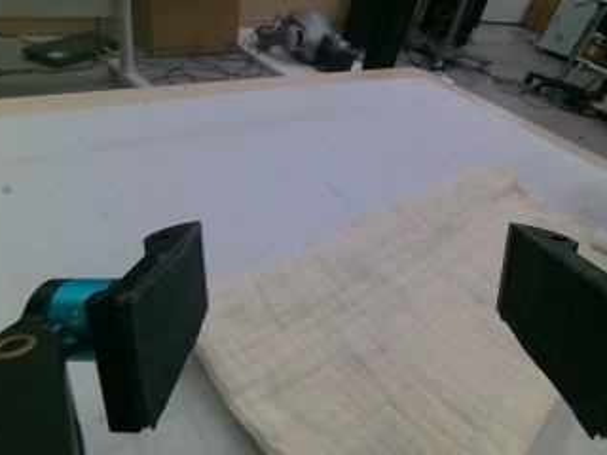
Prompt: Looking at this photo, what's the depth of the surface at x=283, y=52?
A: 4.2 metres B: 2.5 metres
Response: B

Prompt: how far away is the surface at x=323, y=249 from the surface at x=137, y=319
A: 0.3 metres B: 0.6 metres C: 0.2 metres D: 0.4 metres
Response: C

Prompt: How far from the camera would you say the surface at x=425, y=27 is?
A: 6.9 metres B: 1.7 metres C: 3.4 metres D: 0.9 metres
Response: C

